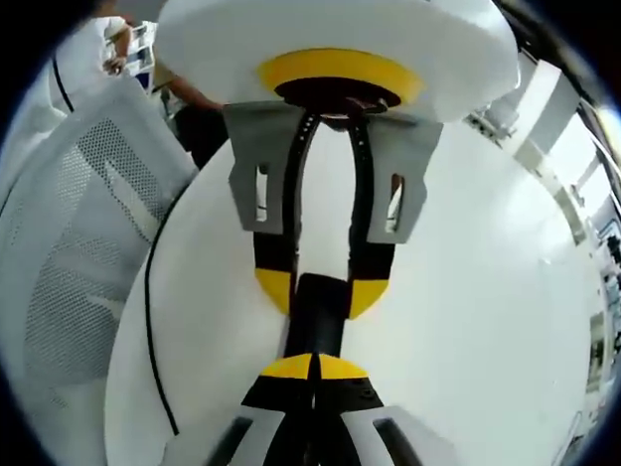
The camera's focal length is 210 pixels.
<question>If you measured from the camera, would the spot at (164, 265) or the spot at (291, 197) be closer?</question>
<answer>spot at (291, 197)</answer>
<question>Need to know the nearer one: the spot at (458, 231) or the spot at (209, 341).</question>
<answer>spot at (209, 341)</answer>
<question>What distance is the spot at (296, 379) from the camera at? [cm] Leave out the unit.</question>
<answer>8</answer>
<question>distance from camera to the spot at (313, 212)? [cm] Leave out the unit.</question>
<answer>20</answer>
